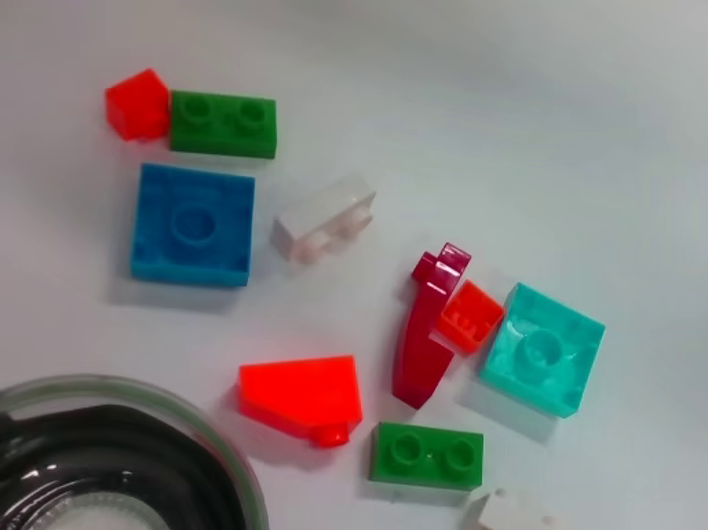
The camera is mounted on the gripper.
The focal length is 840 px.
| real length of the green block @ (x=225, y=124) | 3.0 cm |
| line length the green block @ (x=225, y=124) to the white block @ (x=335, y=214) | 4.4 cm |
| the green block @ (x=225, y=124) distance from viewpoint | 25.6 cm |
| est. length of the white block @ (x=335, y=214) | 3.4 cm |
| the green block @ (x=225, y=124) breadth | 1.8 cm |
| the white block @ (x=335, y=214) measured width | 1.5 cm |
